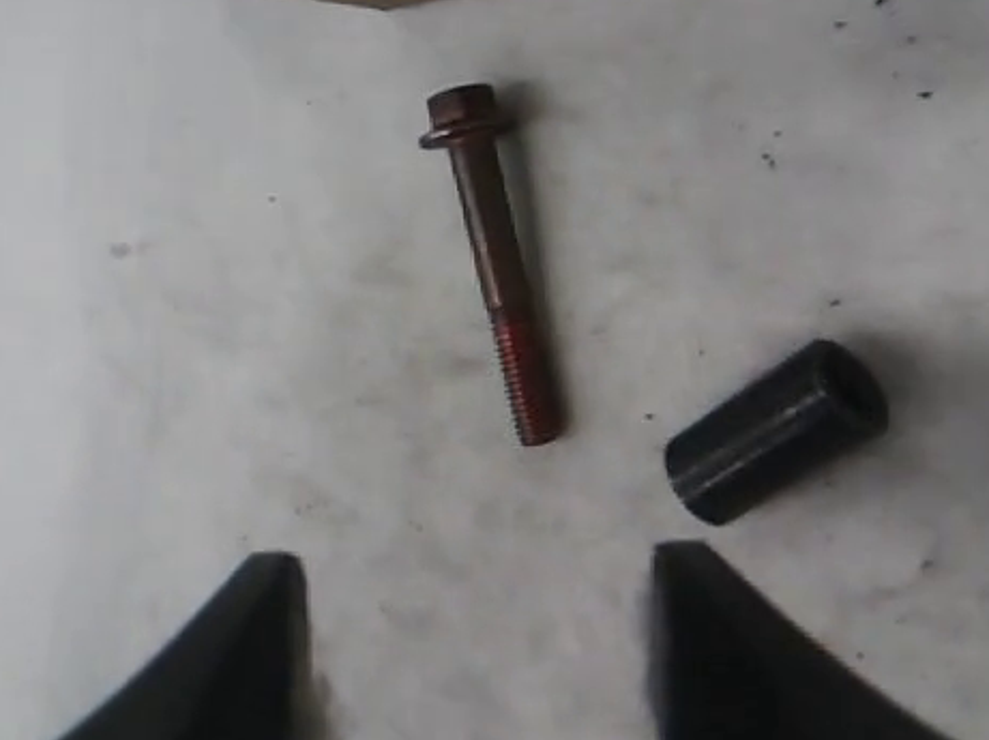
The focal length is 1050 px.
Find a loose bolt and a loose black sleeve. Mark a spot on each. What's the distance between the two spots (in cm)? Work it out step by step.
Loose bolt: at (492, 264), depth ~ 21.2 cm
Loose black sleeve: at (773, 432), depth ~ 16.7 cm
Difference in the image plane ~ 5.3 cm
Depth difference = 21.2 - 16.7 = 4.5 cm
Total distance = sqrt(difference in the image plane**2 + depth difference**2) = sqrt(5.3**2 + 4.5**2) = 7.0 cm
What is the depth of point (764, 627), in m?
0.095
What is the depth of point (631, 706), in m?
0.209
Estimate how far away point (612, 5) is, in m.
0.200
